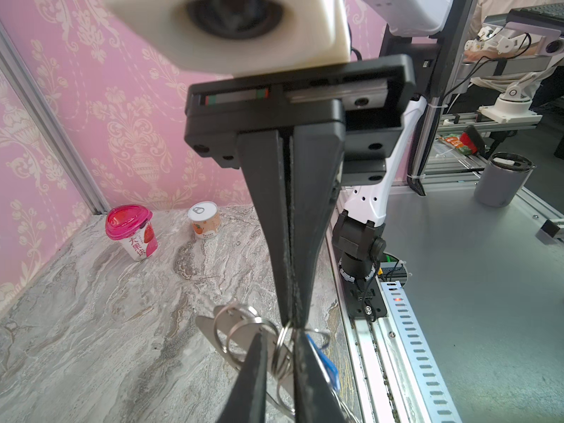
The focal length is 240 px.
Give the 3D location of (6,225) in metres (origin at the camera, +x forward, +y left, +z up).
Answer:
(0.537, 0.631, -0.030)

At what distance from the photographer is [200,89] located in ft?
0.366

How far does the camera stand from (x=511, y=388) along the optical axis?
1.151 ft

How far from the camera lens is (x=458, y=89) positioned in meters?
0.564

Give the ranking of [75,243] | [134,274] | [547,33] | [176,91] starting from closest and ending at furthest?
[547,33], [134,274], [176,91], [75,243]

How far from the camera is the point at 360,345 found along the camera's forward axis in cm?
40.9

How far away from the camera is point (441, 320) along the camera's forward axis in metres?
0.429

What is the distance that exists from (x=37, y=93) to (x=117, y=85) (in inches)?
7.93

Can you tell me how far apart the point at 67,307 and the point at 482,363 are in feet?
2.547

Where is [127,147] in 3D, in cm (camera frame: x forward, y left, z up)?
(68.5, 45.1, 17.5)

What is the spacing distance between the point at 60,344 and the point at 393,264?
67.2cm

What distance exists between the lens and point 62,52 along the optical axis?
54.6cm

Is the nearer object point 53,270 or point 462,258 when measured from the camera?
point 462,258

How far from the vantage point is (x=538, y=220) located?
59.0 centimetres

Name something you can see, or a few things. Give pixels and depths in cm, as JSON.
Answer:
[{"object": "small can", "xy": [205, 219], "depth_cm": 59.3}]

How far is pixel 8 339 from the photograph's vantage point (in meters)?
0.458

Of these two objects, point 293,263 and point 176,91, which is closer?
point 293,263

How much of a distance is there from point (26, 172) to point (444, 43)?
2.951ft
